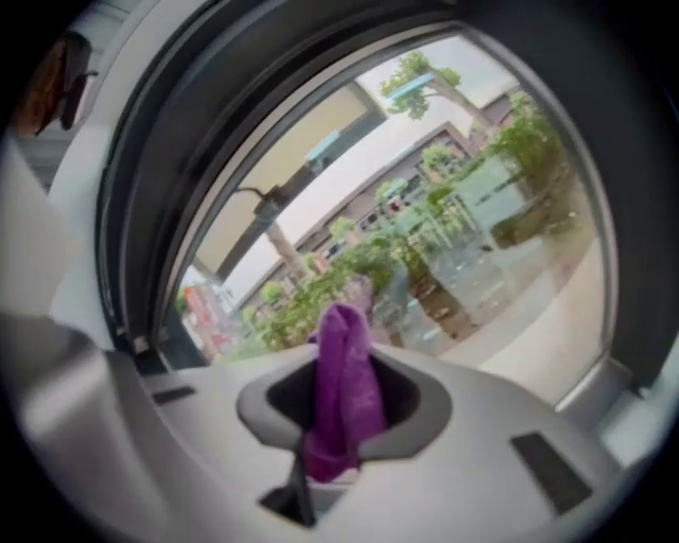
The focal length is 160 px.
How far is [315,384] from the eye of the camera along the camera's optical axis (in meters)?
0.078

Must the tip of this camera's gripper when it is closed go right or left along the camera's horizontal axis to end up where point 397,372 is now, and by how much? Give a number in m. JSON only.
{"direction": "right", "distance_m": 0.033}

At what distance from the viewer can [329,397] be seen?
0.231ft

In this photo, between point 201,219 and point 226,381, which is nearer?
point 226,381

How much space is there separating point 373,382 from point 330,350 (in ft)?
0.097

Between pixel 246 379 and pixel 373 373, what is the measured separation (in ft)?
0.209

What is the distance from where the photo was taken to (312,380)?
0.079 metres

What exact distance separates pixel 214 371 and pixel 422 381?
89mm

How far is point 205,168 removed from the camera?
0.112m

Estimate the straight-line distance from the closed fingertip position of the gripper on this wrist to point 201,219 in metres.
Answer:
0.202

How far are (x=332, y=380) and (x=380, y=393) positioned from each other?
0.027 meters

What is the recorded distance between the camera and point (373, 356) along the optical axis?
81mm

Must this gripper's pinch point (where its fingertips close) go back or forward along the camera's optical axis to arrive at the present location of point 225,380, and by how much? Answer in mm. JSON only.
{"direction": "back", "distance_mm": 59}

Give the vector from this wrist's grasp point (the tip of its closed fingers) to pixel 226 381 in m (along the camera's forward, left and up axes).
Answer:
(-0.059, 0.039, 0.008)

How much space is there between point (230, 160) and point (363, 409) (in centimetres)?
22.2

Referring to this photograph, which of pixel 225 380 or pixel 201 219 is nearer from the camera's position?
pixel 225 380

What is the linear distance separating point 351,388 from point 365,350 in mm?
22

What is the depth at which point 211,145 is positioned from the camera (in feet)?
0.324

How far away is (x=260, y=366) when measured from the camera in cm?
6.6

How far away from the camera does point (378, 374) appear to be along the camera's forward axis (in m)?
0.077

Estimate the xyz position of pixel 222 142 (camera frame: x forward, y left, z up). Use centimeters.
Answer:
(10.3, 10.9, 11.5)

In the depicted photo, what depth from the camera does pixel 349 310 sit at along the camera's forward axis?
0.096m

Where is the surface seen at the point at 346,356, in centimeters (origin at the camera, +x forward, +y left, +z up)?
(8.0, -0.2, -4.8)

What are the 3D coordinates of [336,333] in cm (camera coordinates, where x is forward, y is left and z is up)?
(8.6, 0.3, -3.7)
